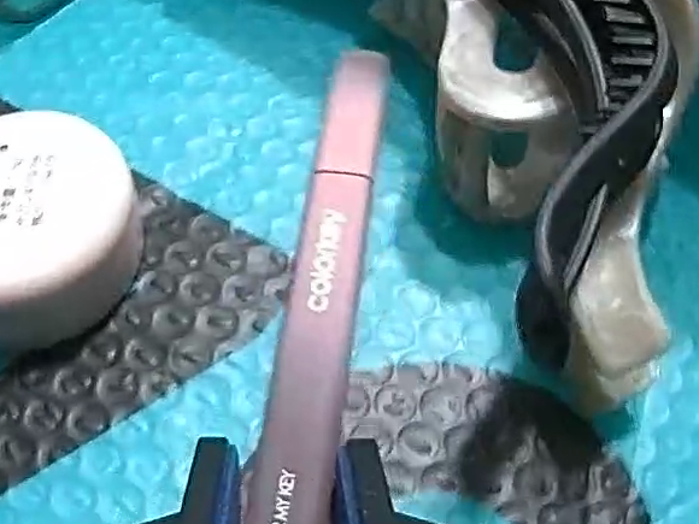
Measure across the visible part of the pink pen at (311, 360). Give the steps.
True span ≈ 1.3 cm
Edges: (274, 356), (349, 366)
Span in pixels = √((349 − 274)² + (366 − 356)²) = 76 px
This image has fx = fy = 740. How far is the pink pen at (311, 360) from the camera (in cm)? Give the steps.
Distance = focal length × true span ÷ span in pixels = 740 × 1.3 ÷ 76 = 12.7 cm
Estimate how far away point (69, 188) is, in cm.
13.9
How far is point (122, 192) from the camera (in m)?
0.141
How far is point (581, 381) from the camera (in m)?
0.129
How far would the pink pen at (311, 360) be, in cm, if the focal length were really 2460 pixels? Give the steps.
Distance = focal length × true span ÷ span in pixels = 2460 × 1.3 ÷ 76 = 42.1 cm
